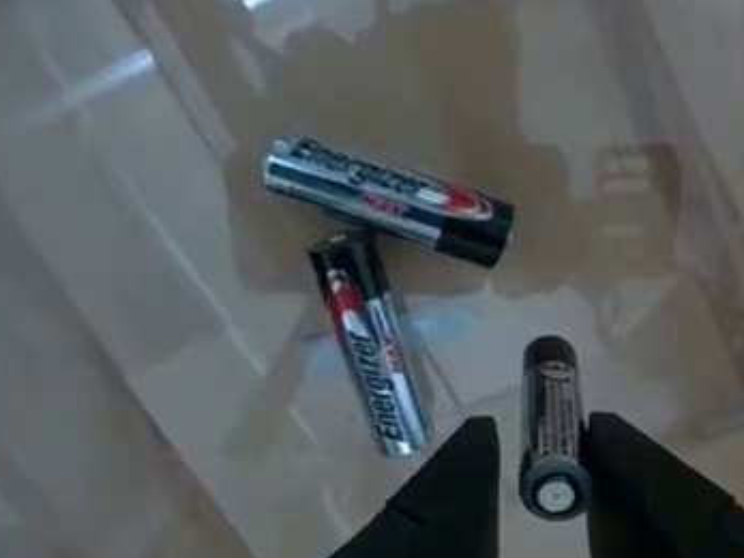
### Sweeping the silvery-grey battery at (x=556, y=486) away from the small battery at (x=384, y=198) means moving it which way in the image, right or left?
right

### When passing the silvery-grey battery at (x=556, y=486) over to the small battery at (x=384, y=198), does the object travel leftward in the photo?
yes

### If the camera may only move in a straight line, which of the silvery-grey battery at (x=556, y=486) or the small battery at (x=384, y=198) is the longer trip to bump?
the small battery

